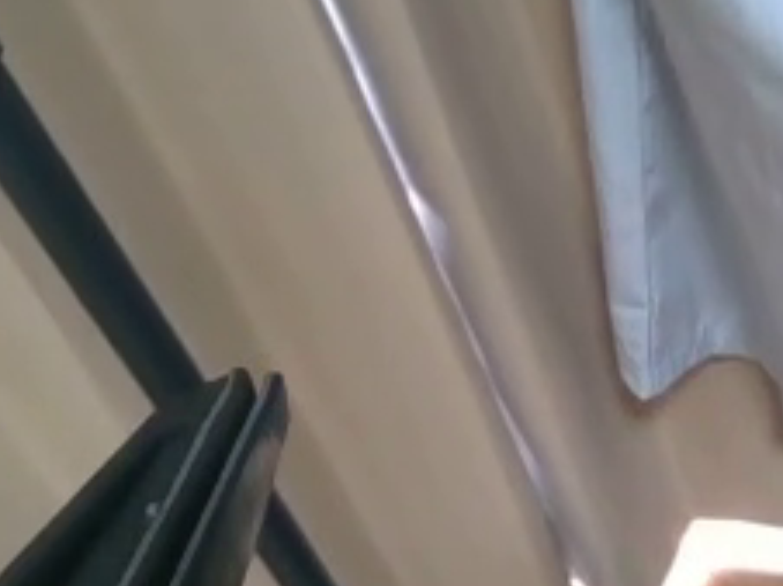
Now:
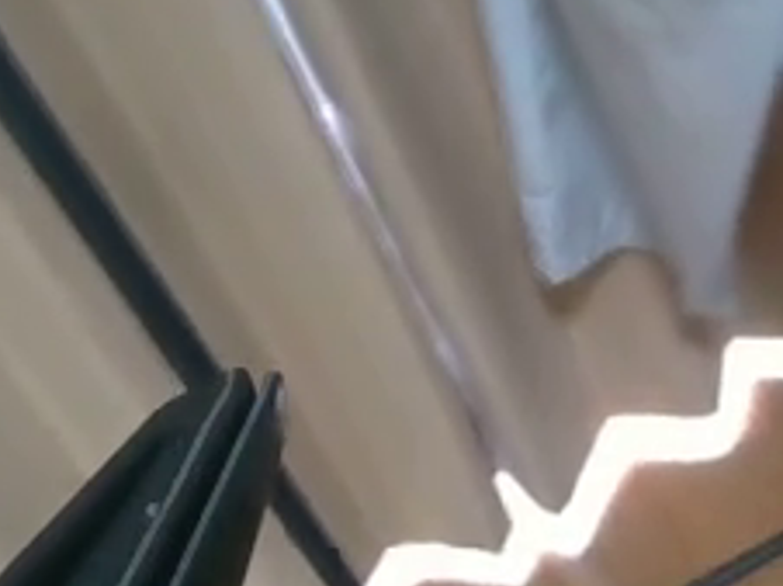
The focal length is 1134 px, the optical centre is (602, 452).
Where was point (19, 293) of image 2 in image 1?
[58, 407]
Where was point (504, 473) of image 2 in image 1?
[578, 583]
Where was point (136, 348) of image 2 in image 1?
hidden
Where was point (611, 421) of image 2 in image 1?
[694, 527]
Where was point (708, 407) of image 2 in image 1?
out of view
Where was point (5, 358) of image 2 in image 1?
[38, 476]
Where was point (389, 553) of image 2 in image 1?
out of view
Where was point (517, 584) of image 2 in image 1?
out of view
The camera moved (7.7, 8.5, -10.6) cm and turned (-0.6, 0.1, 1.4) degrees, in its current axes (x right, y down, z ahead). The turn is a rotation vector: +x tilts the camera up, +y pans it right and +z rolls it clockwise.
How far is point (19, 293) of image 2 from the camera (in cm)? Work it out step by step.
Match in image 1: (58, 407)
Lens distortion: small
Corrected for the turn = (58, 407) rotated by (0.6, -0.1, -1.4) degrees = (54, 408)
Parallax in y = 408 − 293 = 115 px
Pixels from centre = 408 − 452 = -44 px
Depth = (focal length × move down − pixels from centre × move ahead) / parallax = (1134 × 8.5 − (-44) × (-10.6)) / 115 = (9639 − 466.4) / 115 = 9172.6 / 115 = 79.8 cm
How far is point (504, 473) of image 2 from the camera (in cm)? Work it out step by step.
Match in image 1: (578, 583)
Lens distortion: small
Corrected for the turn = (578, 583) rotated by (0.6, -0.1, -1.4) degrees = (579, 572)
Parallax in y = 572 − 473 = 99 px
Pixels from centre = 572 − 452 = 120 px
Depth = (focal length × move down − pixels from centre × move ahead) / parallax = (1134 × 8.5 − 120 × (-10.6)) / 99 = (9639 − (-1272)) / 99 = 10911 / 99 = 110.2 cm
